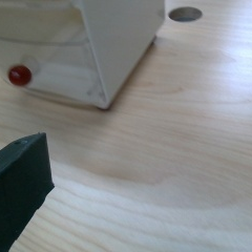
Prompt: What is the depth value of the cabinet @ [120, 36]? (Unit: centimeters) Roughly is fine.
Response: Around 21 cm

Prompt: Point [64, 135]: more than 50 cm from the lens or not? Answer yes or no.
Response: No

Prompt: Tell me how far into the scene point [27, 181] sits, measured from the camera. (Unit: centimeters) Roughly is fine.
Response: Around 7 cm

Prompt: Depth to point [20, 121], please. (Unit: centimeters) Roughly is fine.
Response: Around 24 cm

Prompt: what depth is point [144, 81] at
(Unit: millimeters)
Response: Around 249 mm

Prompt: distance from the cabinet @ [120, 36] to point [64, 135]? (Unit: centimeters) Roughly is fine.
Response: Around 11 cm

